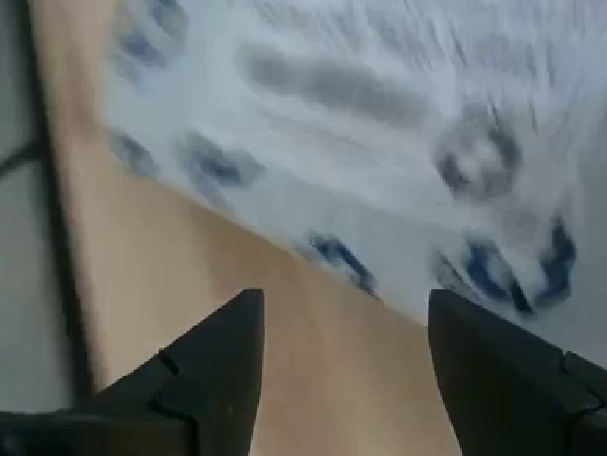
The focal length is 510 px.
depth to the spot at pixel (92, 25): 9.5 inches
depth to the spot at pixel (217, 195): 7.4 inches
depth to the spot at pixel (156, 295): 7.7 inches
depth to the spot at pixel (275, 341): 6.6 inches
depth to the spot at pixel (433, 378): 5.6 inches
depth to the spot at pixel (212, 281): 7.3 inches
